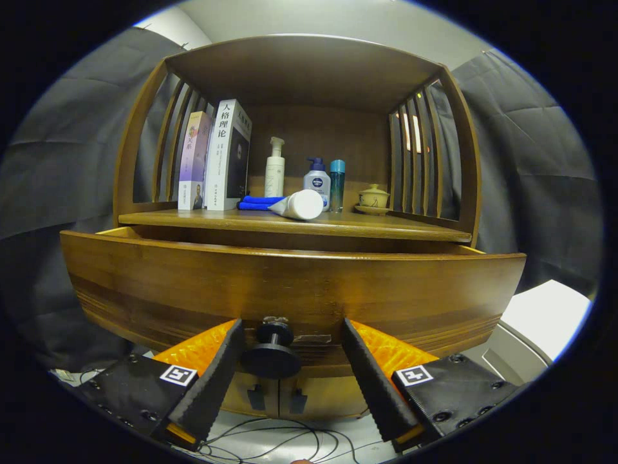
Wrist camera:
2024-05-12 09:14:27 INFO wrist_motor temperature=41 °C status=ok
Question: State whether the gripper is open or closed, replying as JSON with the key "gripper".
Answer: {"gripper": "open"}

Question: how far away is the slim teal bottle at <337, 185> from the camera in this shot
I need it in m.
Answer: 0.48 meters

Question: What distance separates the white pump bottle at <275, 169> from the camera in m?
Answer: 0.46 meters

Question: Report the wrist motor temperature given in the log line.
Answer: 41 °C

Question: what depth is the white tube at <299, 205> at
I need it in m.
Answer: 0.24 meters

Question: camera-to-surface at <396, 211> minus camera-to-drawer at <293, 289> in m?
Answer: 0.39 meters

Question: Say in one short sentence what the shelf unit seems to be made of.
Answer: It seems to be made of brown wood.

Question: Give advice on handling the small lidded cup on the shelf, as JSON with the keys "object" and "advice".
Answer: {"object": "small lidded cup", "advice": "Grip it gently and keep it upright so the lid does not fall off."}

